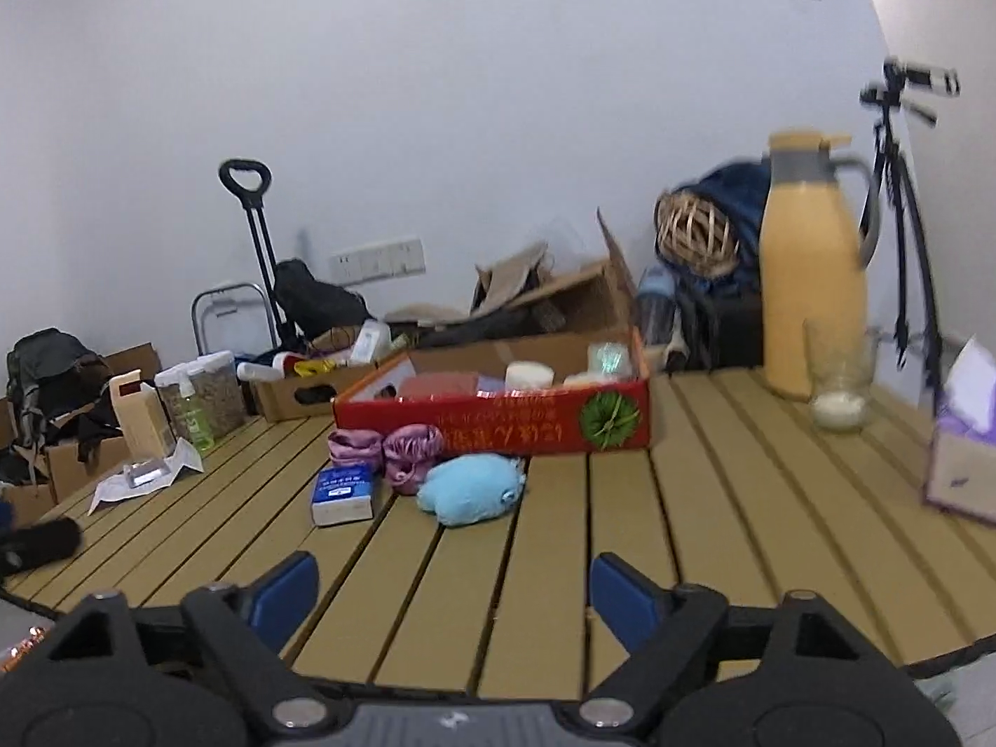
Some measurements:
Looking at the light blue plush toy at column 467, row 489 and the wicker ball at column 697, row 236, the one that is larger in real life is the wicker ball.
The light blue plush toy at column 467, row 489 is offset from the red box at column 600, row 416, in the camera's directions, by 0.123 metres to the left, 0.060 metres down and 0.056 metres back.
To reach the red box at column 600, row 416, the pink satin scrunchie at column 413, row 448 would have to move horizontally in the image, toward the right.
